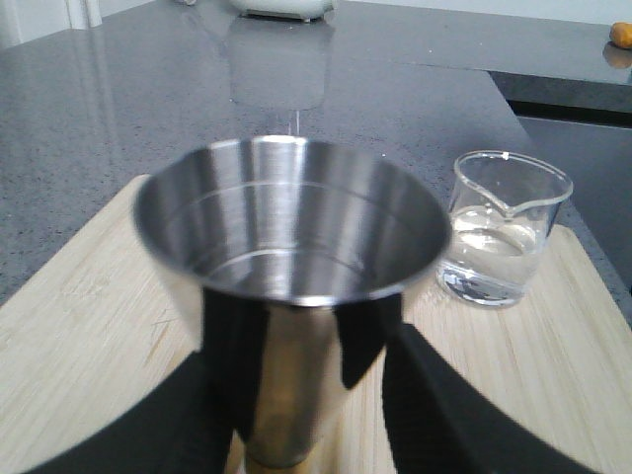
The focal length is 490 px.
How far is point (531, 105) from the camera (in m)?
0.721
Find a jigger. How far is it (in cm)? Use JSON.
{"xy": [288, 244], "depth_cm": 10.4}
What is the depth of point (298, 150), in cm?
9.7
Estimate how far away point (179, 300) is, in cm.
6.5
